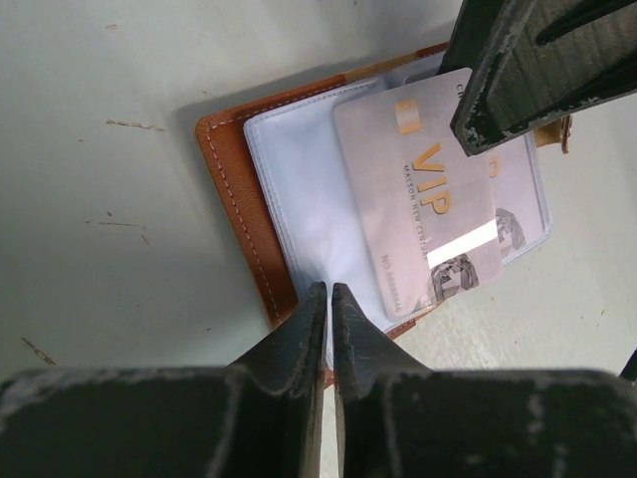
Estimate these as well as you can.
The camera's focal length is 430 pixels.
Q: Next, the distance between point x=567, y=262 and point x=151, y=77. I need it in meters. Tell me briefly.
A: The distance is about 0.236 m.
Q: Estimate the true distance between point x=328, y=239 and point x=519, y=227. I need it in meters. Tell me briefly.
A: It comes to 0.095 m.
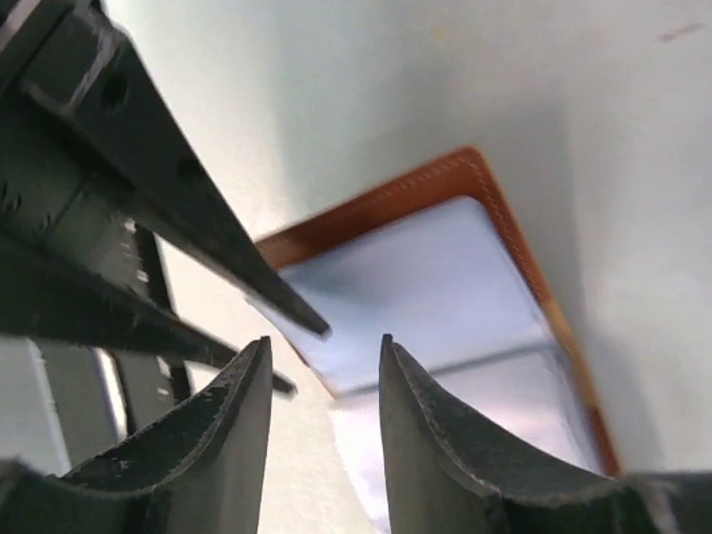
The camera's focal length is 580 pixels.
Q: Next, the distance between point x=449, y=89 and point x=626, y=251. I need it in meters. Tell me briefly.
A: The distance is about 0.080 m.
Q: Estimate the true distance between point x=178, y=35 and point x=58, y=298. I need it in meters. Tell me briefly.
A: It comes to 0.180 m.
